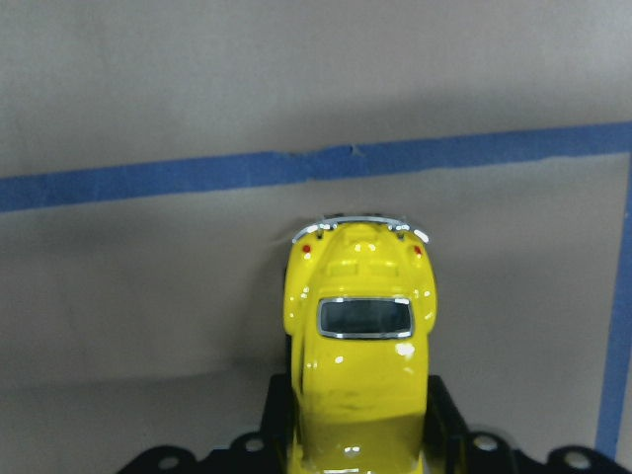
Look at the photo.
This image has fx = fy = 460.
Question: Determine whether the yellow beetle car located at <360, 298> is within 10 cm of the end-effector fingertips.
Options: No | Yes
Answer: Yes

